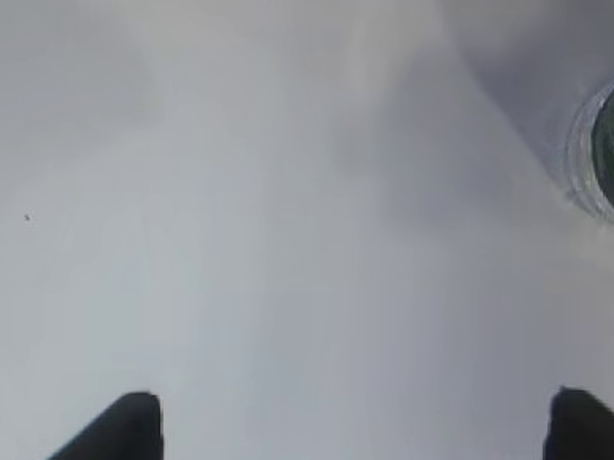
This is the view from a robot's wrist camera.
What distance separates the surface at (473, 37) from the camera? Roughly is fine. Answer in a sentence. It's 28 centimetres away.
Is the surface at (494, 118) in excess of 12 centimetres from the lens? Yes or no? Yes
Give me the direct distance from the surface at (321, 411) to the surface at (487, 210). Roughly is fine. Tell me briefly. About 9 centimetres.
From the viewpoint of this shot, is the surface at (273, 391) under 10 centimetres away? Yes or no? No
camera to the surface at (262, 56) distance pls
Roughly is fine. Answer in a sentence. The depth is 27 centimetres.
